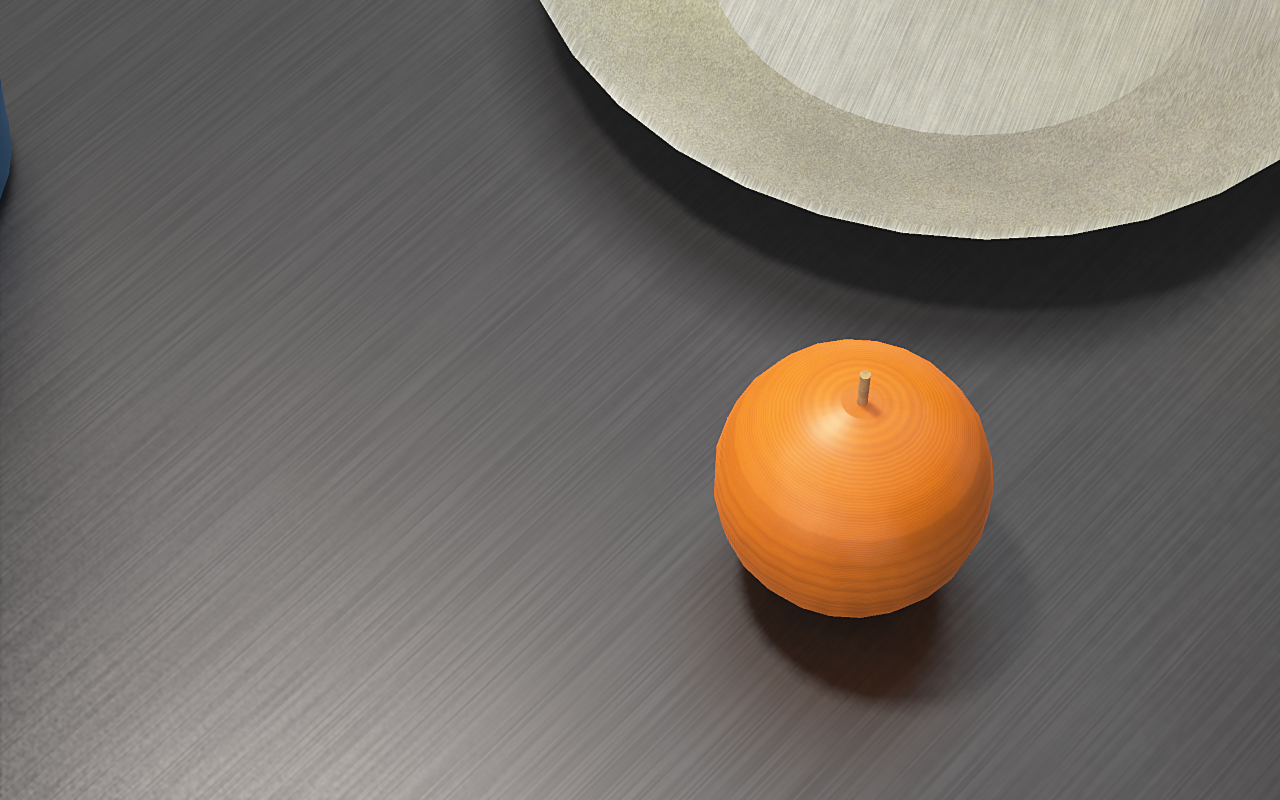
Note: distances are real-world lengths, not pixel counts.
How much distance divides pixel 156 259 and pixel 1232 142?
272 millimetres

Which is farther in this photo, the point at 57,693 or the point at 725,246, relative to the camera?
the point at 725,246

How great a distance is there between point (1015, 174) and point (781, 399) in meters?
0.13

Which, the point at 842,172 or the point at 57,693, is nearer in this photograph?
the point at 57,693

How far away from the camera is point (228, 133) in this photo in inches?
35.56

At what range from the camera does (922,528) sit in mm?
779

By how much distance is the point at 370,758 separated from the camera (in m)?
0.79

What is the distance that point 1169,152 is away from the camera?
2.908 ft

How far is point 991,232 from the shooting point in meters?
0.86

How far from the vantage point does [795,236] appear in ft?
2.91

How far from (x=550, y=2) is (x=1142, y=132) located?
0.15 m

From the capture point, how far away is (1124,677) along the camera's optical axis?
2.657 feet

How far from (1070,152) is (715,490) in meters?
0.15

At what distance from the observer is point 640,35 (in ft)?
2.97

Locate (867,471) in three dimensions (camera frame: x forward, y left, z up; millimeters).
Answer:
(775, -50, -16)

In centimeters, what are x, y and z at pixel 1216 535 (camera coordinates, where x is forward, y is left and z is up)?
(83.4, -13.7, -3.2)

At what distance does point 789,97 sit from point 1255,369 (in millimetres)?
140

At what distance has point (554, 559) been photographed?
826 mm

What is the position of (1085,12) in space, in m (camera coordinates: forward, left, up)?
(0.929, -0.118, 0.103)

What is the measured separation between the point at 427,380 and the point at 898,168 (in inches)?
5.21
